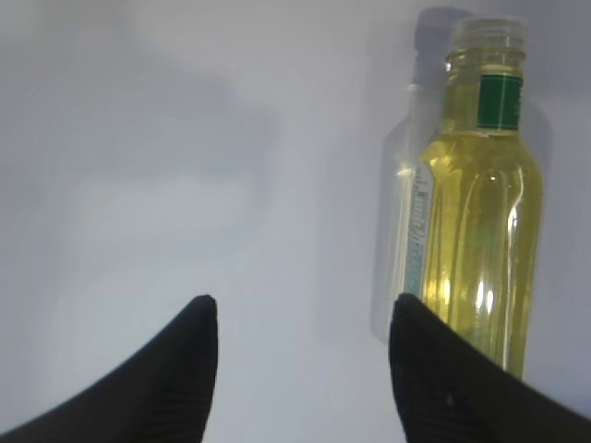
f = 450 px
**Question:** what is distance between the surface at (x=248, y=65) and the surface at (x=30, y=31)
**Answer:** 5.5 inches

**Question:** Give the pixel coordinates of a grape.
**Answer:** The camera can't see the grape from here.

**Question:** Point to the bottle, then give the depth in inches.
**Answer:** (x=480, y=212), 9.1 inches

